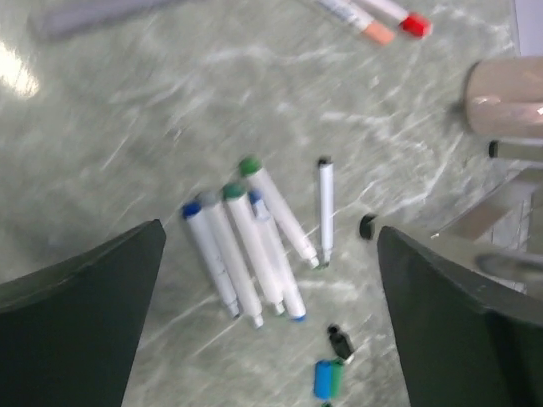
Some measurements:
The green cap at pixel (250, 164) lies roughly 99 mm from the fingertips.
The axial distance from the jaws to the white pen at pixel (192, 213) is 51 mm.
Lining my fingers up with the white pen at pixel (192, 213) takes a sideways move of 49 mm to the left.
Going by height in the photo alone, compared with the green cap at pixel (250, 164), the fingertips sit lower.
